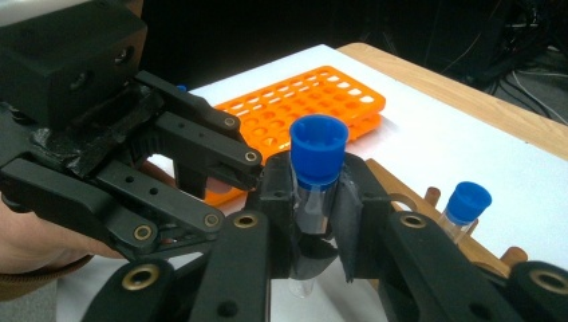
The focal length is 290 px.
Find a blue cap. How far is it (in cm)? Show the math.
Location: (318, 130)
Edges: (318, 114), (318, 185)
Apparent size = 185 - 114 = 71 px
Real size ≈ 1.9 cm
Depth = focal length · real size / apparent size = 290 · 1.9 / 71 = 7.8 cm
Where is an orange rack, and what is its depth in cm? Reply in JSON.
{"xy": [320, 91], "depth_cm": 37.4}
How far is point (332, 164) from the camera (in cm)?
7.3
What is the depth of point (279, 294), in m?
0.24
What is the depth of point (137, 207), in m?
0.12
